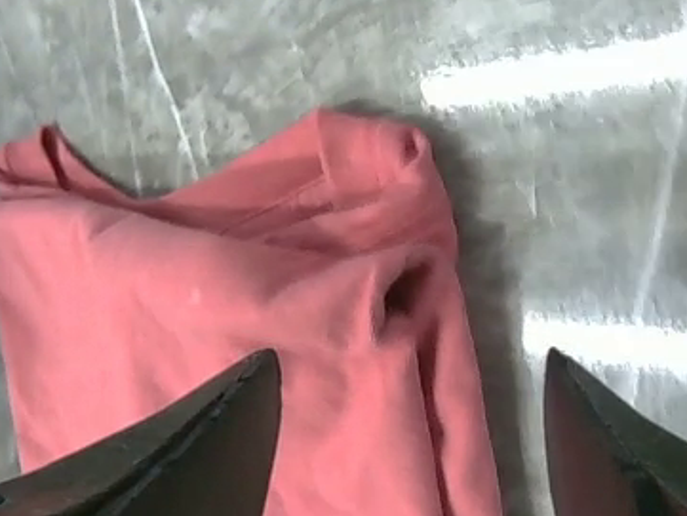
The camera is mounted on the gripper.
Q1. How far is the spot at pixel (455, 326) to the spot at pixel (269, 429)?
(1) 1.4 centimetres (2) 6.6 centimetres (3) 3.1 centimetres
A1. (2)

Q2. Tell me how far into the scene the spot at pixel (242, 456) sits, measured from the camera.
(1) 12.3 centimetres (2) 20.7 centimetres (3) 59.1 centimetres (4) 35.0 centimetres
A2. (1)

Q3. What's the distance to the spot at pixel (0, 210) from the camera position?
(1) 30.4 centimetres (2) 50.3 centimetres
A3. (1)

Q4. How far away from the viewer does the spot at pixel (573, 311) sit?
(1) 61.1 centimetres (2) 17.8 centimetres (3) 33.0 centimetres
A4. (2)

